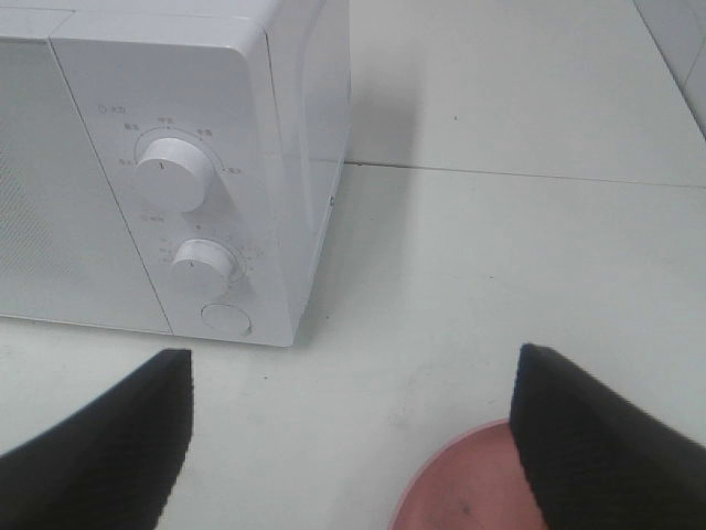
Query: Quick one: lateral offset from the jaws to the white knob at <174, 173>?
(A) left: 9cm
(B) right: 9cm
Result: A
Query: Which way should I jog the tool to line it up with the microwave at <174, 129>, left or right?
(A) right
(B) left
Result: B
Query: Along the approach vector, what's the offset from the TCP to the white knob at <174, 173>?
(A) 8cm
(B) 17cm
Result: B
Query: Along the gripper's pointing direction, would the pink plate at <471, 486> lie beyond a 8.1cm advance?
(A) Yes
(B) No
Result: A
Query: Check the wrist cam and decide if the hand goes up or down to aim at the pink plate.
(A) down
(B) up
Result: A
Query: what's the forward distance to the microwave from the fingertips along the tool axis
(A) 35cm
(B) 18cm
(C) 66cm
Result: B
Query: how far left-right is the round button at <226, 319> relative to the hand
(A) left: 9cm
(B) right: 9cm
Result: A
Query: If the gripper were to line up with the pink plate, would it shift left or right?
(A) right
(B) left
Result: A
